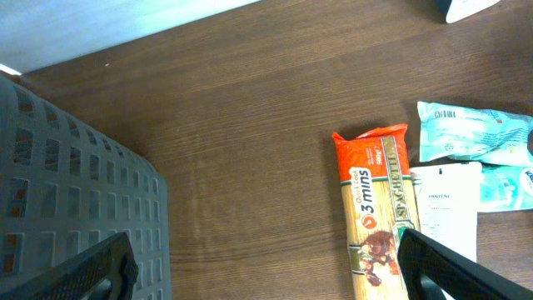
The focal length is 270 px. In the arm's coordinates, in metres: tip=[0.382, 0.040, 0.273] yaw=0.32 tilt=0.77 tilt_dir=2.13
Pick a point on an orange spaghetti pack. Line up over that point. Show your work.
Orange spaghetti pack: pixel (376, 183)
Where the gripper would land: (312, 235)
Gap right in the image ≈ 0.080 m
Gap up in the image ≈ 0.061 m
Image right, in the arm's axes = (cos(yaw), sin(yaw)) = (cos(0.32), sin(0.32)) = (0.949, 0.315)
Image up, in the arm's axes = (-sin(yaw), cos(yaw)) = (-0.315, 0.949)
Move = gap right × image right + gap up × image up = 0.080 × (0.949, 0.315) + 0.061 × (-0.315, 0.949) = (0.057, 0.083) m
New position = tip + move = (0.382, 0.040) + (0.057, 0.083) = (0.439, 0.123) m
Length of the move = √(0.057² + 0.083²) = 0.101 m
Lined up before moving (within 0.02 m)? 0.101 ≥ 0.02, so no
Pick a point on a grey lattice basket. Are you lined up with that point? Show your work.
Grey lattice basket: pixel (84, 190)
Where the gripper would land: (312, 235)
Gap right in the image ≈ -0.183 m
Gap up in the image ≈ 0.036 m
Image right, in the arm's axes = (cos(yaw), sin(yaw)) = (cos(0.32), sin(0.32)) = (0.949, 0.315)
Image up, in the arm's axes = (-sin(yaw), cos(yaw)) = (-0.315, 0.949)
Move = gap right × image right + gap up × image up = -0.183 × (0.949, 0.315) + 0.036 × (-0.315, 0.949) = (-0.185, -0.023) m
New position = tip + move = (0.382, 0.040) + (-0.185, -0.023) = (0.197, 0.017) m
Length of the move = √((-0.185)² + (-0.023)²) = 0.186 m
Lined up (within 0.02 m)? 0.186 ≥ 0.02, so no
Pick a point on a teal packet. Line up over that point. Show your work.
Teal packet: pixel (481, 136)
Where the gripper would land: (312, 235)
Gap right in the image ≈ 0.205 m
Gap up in the image ≈ 0.115 m
Image right, in the arm's axes = (cos(yaw), sin(yaw)) = (cos(0.32), sin(0.32)) = (0.949, 0.315)
Image up, in the arm's axes = (-sin(yaw), cos(yaw)) = (-0.315, 0.949)
Move = gap right × image right + gap up × image up = 0.205 × (0.949, 0.315) + 0.115 × (-0.315, 0.949) = (0.158, 0.174) m
New position = tip + move = (0.382, 0.040) + (0.158, 0.174) = (0.540, 0.214) m
Length of the move = √(0.158² + 0.174²) = 0.235 m
Lined up before moving (within 0.02 m)? 0.235 ≥ 0.02, so no
